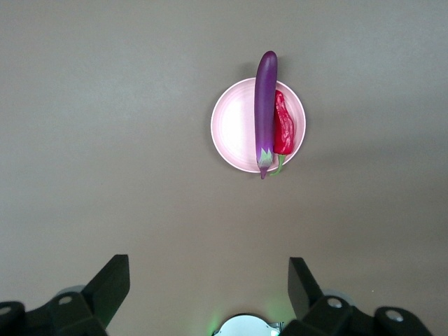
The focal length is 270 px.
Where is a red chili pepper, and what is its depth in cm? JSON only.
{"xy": [283, 138], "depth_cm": 55.6}
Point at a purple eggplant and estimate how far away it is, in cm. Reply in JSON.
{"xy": [267, 73], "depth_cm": 49.6}
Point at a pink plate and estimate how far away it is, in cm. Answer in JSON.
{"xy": [232, 117], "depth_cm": 58.2}
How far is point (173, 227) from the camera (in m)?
0.656
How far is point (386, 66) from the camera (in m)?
0.556
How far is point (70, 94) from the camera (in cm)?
58.3
